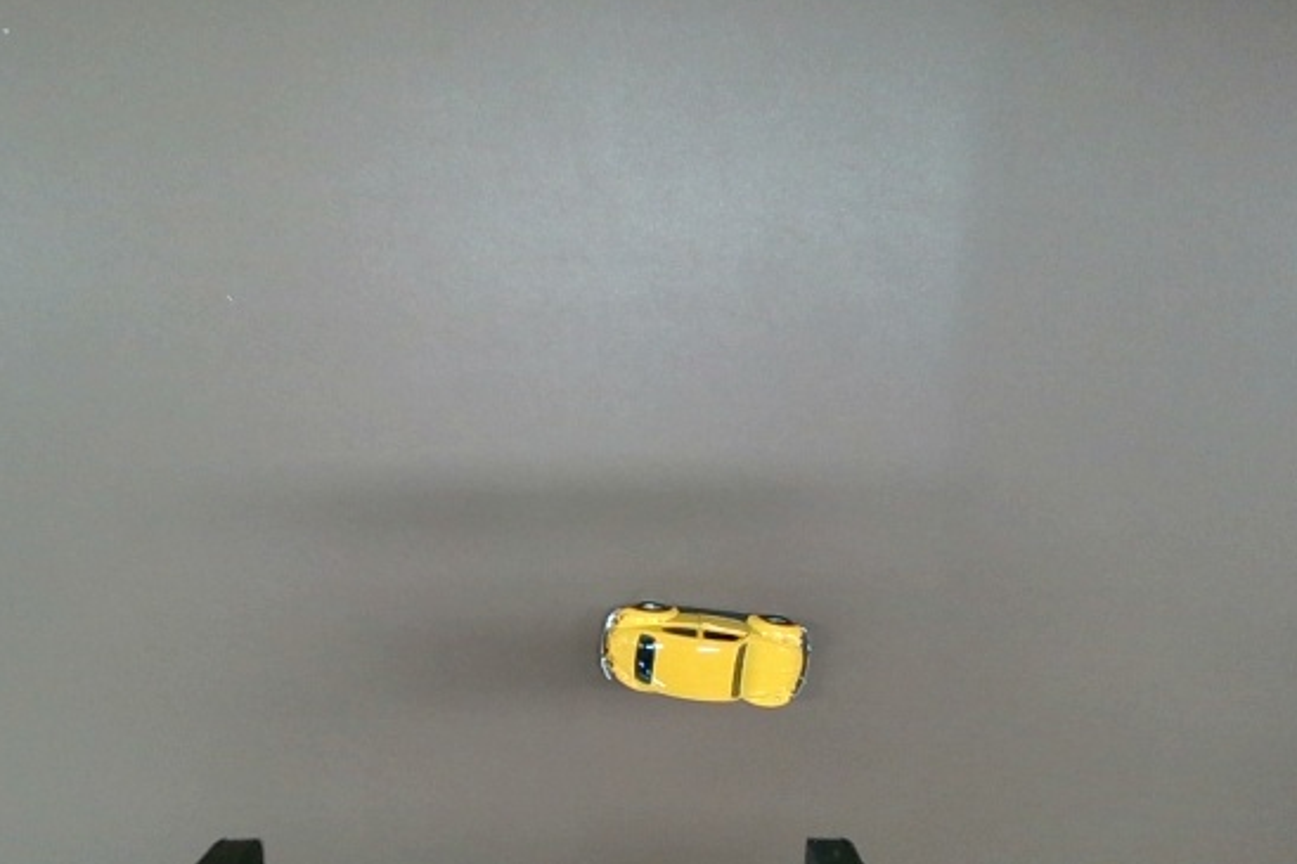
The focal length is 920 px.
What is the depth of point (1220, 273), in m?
0.465
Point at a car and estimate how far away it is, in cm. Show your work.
Position in the image: (699, 652)
Opposite edges: (600, 644), (804, 666)
Size in the image = sqrt((804 - 600)^2 + (666 - 644)^2) = 205 px
Physical size ≈ 11.0 cm
Distance from the camera = focal length * physical size / size in the image = 920 * 11.0 / 205 = 49.4 cm
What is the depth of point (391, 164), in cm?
46.9
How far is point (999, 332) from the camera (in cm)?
47.4
